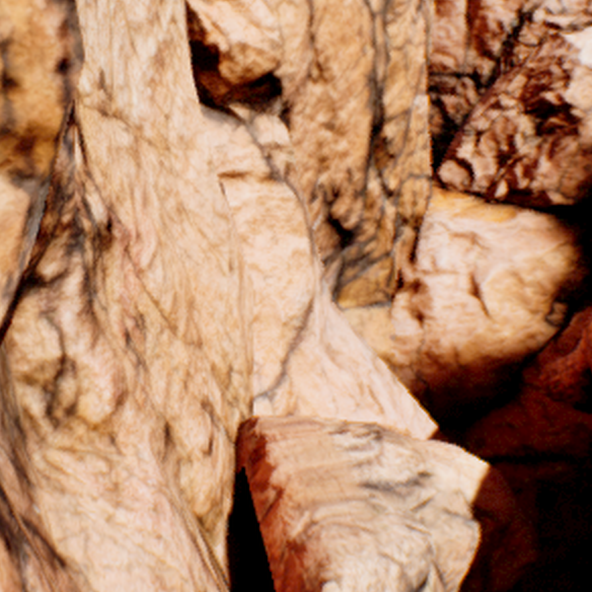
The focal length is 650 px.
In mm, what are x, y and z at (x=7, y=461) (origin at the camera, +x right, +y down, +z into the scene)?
(-4186, 2368, 9202)

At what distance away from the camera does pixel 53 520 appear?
1016 centimetres

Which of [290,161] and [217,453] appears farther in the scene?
[290,161]

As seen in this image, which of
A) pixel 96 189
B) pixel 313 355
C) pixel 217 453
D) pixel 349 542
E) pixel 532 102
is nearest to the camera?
pixel 96 189

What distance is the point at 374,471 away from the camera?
1601cm

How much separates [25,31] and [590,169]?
31.6 m

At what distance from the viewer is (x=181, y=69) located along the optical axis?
1739 centimetres

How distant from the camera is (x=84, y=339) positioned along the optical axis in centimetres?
1137

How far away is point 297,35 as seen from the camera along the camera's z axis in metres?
22.1

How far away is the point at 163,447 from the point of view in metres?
13.0

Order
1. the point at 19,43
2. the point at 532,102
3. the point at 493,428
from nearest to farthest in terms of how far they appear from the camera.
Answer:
the point at 19,43
the point at 493,428
the point at 532,102

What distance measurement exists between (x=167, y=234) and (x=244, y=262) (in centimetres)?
476

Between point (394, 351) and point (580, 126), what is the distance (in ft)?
46.3

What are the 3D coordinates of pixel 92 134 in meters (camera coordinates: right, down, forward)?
(-3.95, -3.12, 11.81)

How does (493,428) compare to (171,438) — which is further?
(493,428)

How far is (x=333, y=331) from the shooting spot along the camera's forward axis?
2274 cm

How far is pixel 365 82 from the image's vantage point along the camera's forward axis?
87.5ft

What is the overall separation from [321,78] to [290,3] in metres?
3.52

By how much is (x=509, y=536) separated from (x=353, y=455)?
428 cm

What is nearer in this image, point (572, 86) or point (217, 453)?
point (217, 453)

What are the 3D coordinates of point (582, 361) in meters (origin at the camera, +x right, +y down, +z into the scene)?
(8.39, 1.73, 22.56)

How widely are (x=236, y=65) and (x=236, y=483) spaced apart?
41.5ft

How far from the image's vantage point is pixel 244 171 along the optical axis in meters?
21.4
